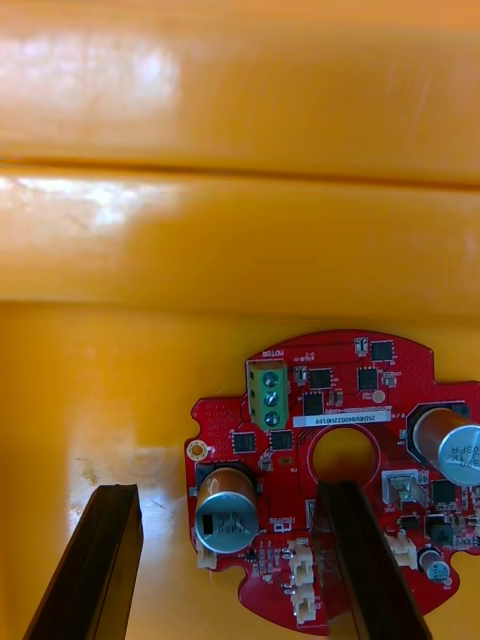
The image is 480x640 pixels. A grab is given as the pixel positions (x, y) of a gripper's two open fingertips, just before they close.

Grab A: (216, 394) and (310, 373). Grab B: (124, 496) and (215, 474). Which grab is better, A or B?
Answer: A

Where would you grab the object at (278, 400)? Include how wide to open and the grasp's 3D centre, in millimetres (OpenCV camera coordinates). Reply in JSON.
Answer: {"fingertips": [[208, 390], [323, 388]], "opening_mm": 32, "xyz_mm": [10, 22, 109]}

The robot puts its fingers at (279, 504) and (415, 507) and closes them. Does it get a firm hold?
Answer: No

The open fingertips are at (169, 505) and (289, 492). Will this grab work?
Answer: Yes

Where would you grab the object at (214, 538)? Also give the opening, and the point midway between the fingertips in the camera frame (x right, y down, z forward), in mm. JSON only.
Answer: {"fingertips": [[160, 495], [296, 497]], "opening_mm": 38, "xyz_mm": [-1, 52, 109]}

